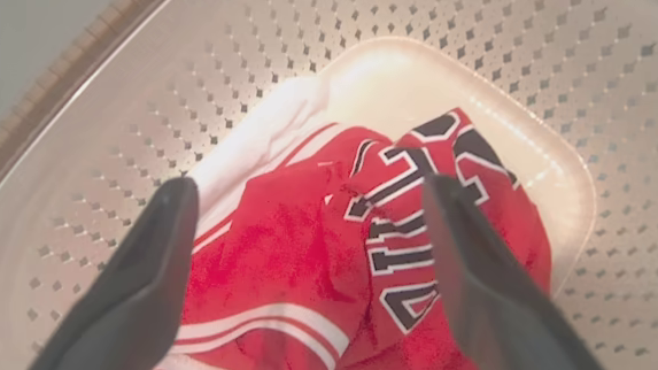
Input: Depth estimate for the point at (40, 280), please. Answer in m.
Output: Depth: 0.223 meters.
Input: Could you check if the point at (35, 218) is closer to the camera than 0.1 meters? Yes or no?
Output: No.
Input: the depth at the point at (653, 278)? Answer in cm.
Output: That's 22.8 centimeters.
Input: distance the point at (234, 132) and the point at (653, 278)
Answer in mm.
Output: Looks like 200 millimeters.
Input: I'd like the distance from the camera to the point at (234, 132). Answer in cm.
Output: Approximately 29.6 centimeters.
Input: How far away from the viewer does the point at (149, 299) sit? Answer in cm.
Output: It's about 7.8 centimeters away.
